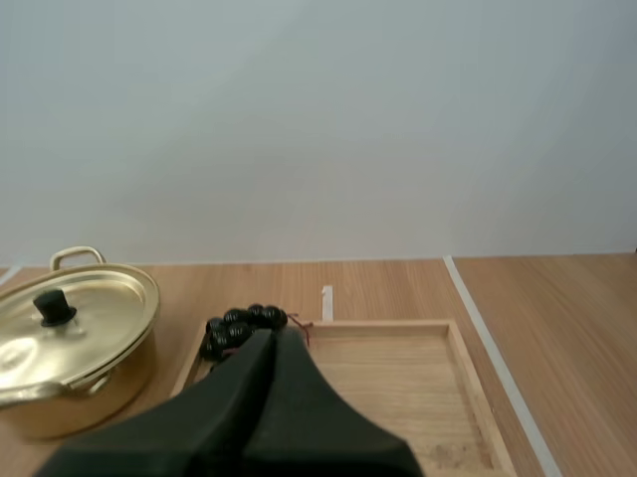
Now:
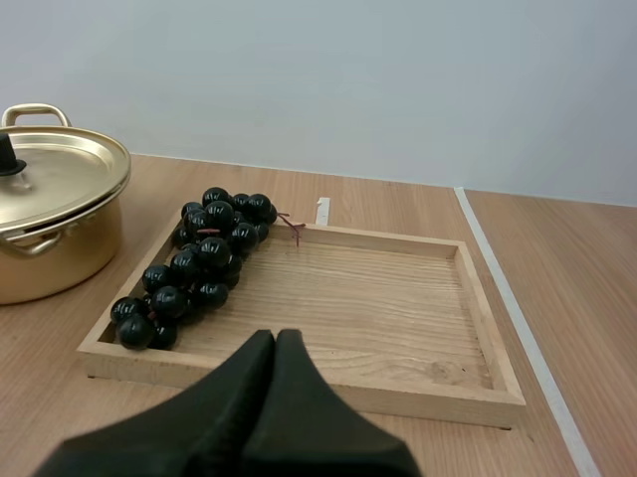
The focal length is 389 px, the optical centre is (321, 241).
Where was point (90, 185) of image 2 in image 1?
[129, 321]
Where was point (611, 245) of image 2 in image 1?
[592, 298]
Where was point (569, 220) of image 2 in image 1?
[552, 276]
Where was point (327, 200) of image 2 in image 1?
[330, 288]
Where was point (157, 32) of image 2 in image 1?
[168, 168]
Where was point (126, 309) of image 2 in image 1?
hidden
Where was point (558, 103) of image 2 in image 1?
[521, 178]
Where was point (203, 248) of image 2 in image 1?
hidden
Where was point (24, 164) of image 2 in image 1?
[75, 310]
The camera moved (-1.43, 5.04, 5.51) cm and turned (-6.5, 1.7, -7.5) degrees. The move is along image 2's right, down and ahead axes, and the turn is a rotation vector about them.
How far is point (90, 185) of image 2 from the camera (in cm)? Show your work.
In image 1: (129, 321)
Lens distortion: small
Corrected for the turn = (129, 321) rotated by (6.5, -1.7, 7.5) degrees = (111, 250)
Parallax in y = 250 − 185 = 65 px
Pixels from centre = 250 − 241 = 9 px
Depth = (focal length × move down − pixels from centre × move ahead) ÷ parallax = (389 × 5.04 − 9 × 5.51) ÷ 65 = (1960.56 − 49.59) ÷ 65 = 1910.97 ÷ 65 = 29.4 cm
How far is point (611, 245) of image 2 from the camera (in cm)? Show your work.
In image 1: (592, 298)
Lens distortion: small
Corrected for the turn = (592, 298) rotated by (6.5, -1.7, 7.5) degrees = (565, 286)
Parallax in x = 565 − 611 = -46 px
Pixels from centre = 565 − 321 = 244 px
Depth = (focal length × move right − pixels from centre × move ahead) ÷ parallax = (389 × (-1.43) − 244 × 5.51) ÷ (-46) = (-556.27 − 1344.44) ÷ (-46) = -1900.71 ÷ (-46) = 41.3 cm
